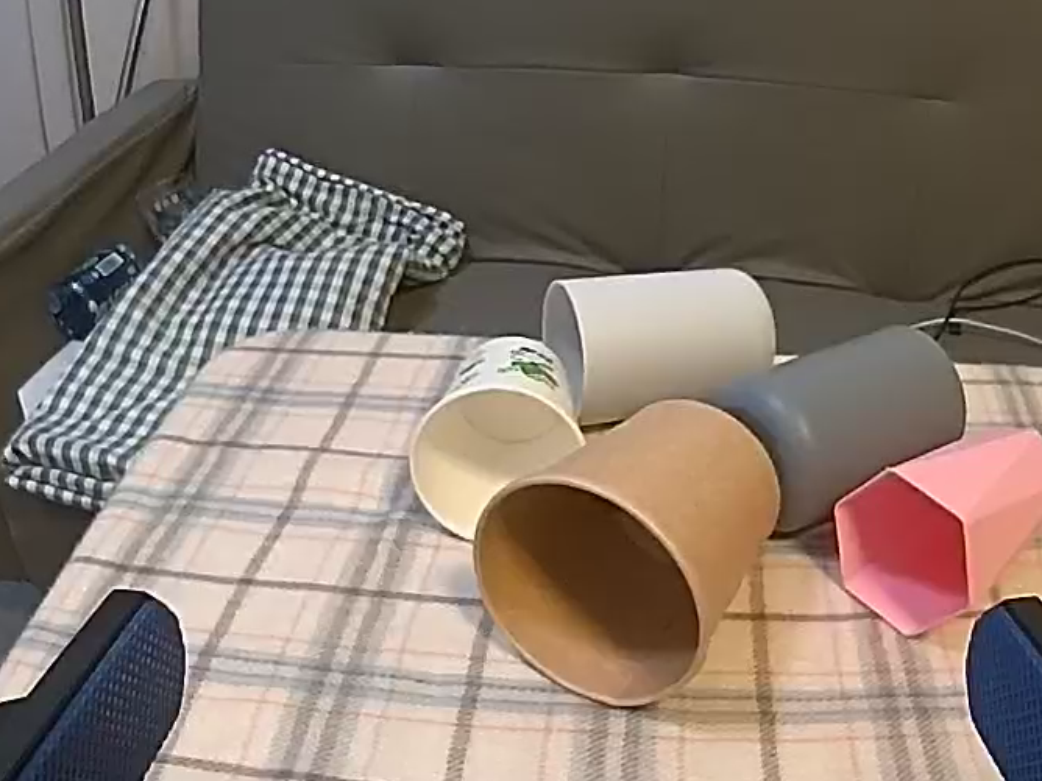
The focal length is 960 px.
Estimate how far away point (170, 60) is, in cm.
125.7
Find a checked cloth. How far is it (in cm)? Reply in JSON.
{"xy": [308, 243], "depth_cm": 100.4}
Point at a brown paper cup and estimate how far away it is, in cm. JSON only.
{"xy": [610, 560], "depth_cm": 38.0}
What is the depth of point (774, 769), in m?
0.30
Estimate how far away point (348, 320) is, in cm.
90.2
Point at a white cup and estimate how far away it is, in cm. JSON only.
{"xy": [507, 420], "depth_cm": 38.1}
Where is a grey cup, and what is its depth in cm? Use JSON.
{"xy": [844, 413], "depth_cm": 39.1}
